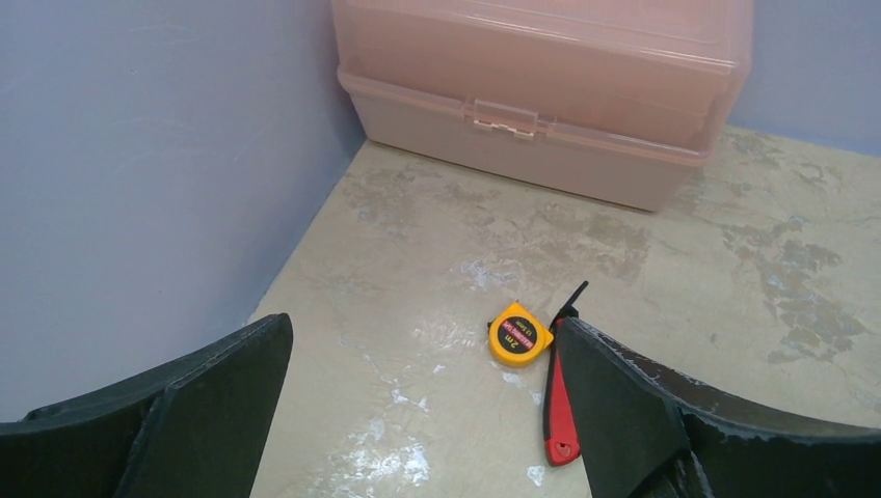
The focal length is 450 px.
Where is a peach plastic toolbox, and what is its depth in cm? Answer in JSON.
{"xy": [561, 93], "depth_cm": 44.6}
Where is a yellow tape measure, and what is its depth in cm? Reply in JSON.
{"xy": [522, 337], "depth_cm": 45.5}
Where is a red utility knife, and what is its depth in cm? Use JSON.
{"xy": [561, 436], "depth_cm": 40.5}
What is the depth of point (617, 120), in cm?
44.8
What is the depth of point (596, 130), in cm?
46.4
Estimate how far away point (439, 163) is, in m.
0.606
